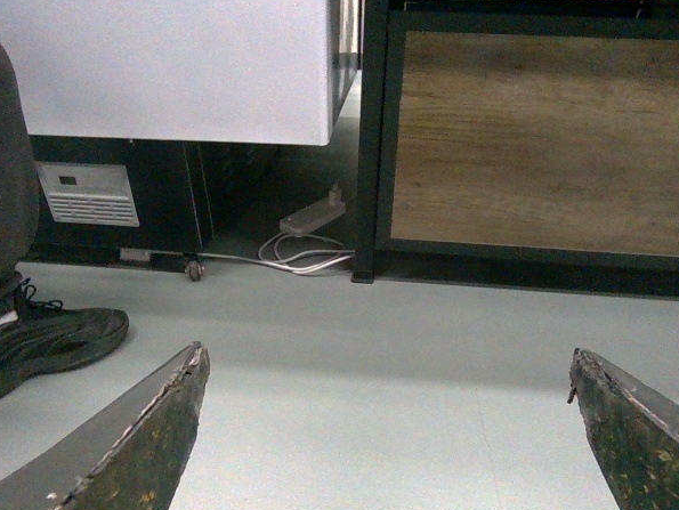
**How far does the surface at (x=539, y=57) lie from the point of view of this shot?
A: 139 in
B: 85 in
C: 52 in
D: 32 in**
D

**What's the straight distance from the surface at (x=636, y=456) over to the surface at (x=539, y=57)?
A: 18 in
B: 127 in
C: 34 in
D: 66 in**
C

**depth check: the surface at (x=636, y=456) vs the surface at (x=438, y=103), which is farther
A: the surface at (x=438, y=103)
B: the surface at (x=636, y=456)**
A

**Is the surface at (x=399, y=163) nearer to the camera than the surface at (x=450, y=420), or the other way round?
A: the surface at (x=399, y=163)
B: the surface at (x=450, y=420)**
B

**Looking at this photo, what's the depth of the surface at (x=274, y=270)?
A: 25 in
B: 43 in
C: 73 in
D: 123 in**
B

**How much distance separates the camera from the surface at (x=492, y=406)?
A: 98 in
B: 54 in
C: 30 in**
C

